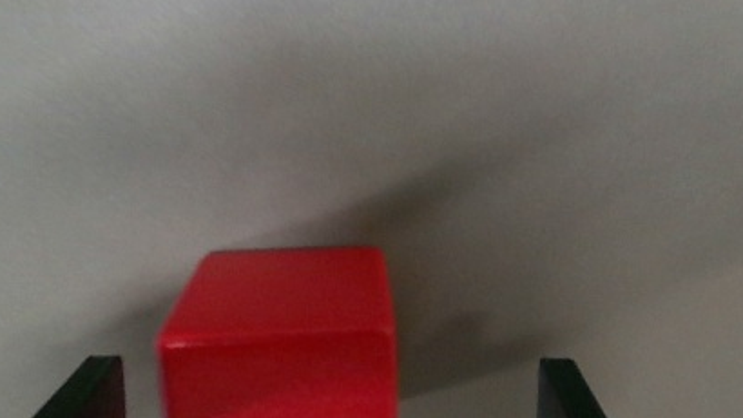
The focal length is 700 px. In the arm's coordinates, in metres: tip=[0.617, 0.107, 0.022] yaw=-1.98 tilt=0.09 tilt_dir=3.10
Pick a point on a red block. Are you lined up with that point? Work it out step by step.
Red block: pixel (278, 388)
Where the gripper would land: (333, 374)
Gap right in the picture ≈ -0.010 m
Gap up in the picture ≈ 0.010 m
Picture right, in the arm's axes = (cos(yaw), sin(yaw)) = (cos(-1.98), sin(-1.98)) = (-0.398, -0.917)
Picture up, in the arm's axes = (-sin(yaw), cos(yaw)) = (0.917, -0.398)
Move = gap right · picture right + gap up · picture up = -0.010 · (-0.398, -0.917) + 0.010 · (0.917, -0.398) = (0.013, 0.005) m
New position = tip + move = (0.617, 0.107) + (0.013, 0.005) = (0.630, 0.112) m
Distance to move = √(0.013² + 0.005²) = 0.014 m
Lined up (within 0.02 m)? 0.014 < 0.02, so yes
